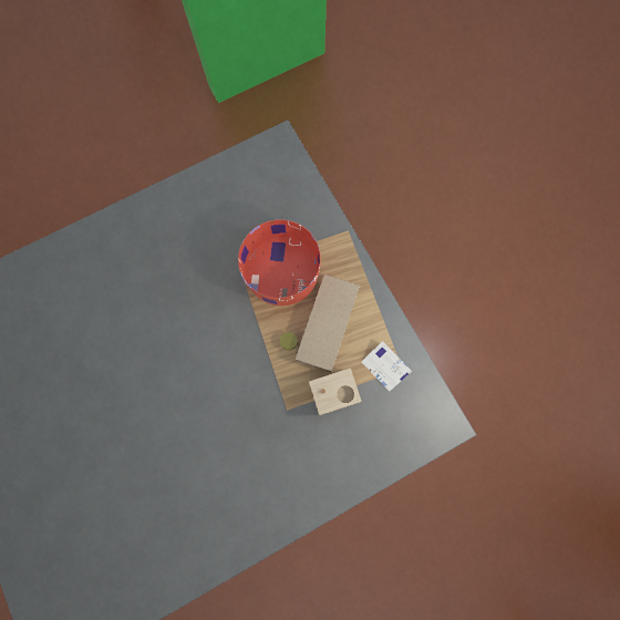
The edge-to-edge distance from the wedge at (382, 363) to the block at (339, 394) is 3.7cm.
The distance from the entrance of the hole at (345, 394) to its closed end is 2.3cm.
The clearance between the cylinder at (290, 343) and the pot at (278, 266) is 6.6cm.
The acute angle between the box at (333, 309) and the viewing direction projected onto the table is 20°.
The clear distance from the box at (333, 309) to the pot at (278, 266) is 1.2cm.
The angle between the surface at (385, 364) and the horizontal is 28°.
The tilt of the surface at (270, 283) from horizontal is 0°.
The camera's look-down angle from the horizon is 78°.
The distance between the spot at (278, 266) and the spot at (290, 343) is 19.8cm.
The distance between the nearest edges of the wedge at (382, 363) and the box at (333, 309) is 5.9cm.
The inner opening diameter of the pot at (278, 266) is 18.3cm.
